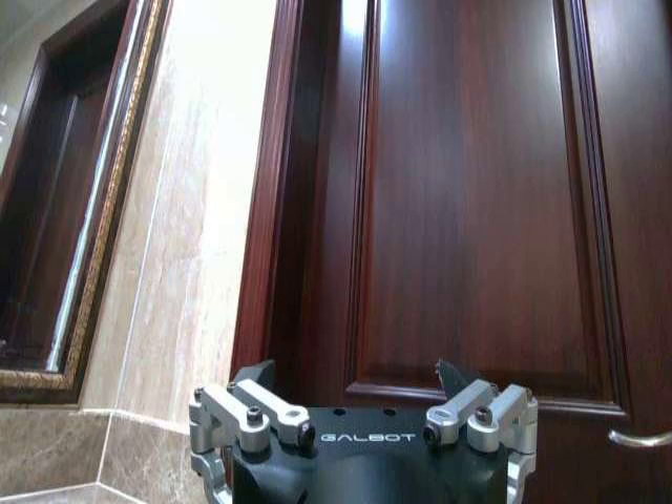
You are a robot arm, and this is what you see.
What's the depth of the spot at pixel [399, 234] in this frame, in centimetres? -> About 64 cm.
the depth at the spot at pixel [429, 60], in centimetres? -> 70 cm or so.
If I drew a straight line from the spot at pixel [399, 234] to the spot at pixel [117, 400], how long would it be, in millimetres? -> roughly 689 mm
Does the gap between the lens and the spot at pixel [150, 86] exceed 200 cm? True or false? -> False
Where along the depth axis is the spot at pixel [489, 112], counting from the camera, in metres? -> Estimated at 0.61 m.
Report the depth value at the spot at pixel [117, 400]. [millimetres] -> About 769 mm from the camera.
